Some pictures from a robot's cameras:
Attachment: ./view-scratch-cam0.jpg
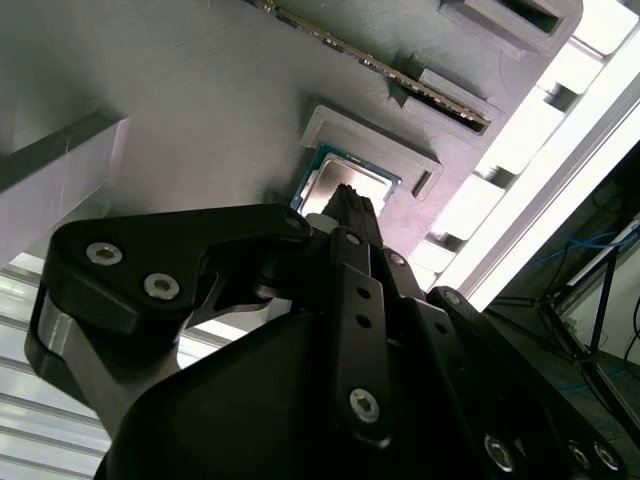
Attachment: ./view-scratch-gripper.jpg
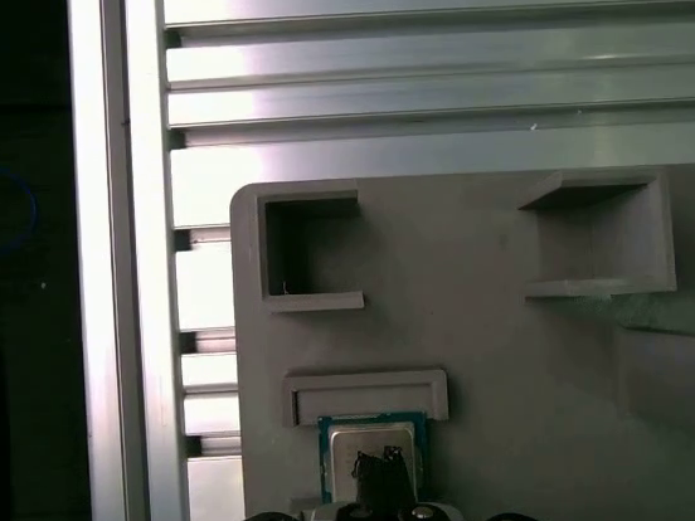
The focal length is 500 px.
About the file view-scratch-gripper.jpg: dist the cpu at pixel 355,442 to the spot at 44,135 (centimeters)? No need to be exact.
I'd say 116 cm.
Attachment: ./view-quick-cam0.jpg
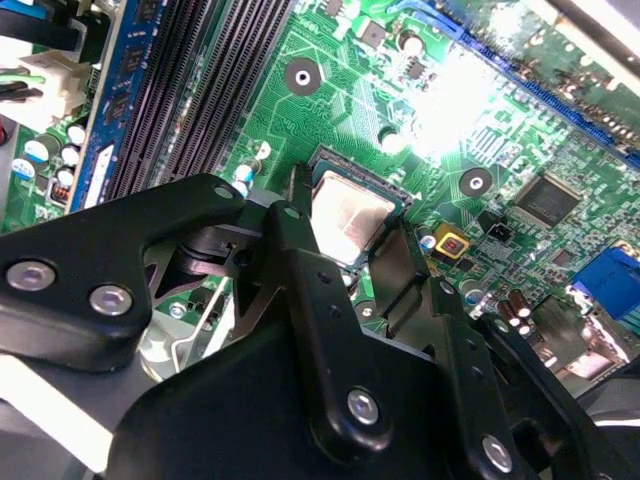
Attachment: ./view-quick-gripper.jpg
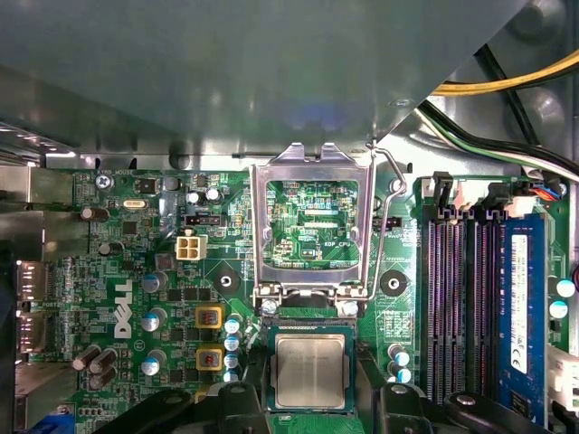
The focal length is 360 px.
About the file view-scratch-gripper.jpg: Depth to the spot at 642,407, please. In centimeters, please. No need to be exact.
It's about 17 cm away.
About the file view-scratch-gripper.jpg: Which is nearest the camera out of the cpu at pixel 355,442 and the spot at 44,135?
The closer one is the cpu at pixel 355,442.
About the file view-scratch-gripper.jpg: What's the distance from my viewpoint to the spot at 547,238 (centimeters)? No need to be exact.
It's 19 cm away.
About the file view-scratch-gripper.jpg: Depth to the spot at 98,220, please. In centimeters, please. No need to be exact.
Estimated at 19 cm.
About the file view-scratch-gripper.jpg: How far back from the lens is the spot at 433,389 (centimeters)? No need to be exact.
The depth is 17 cm.
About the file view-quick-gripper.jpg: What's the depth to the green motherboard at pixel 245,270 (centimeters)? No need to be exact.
Approximately 16 cm.
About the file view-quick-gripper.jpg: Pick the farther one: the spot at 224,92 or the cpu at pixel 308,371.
The more distant is the cpu at pixel 308,371.
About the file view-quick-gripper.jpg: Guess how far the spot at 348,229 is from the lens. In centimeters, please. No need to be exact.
About 16 cm from the camera.
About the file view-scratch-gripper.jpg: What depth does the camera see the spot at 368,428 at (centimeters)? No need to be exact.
The depth is 17 cm.
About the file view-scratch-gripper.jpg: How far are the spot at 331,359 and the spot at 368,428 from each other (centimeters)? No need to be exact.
The distance is about 3 cm.
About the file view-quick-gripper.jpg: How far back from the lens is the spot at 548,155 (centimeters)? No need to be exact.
About 16 cm.
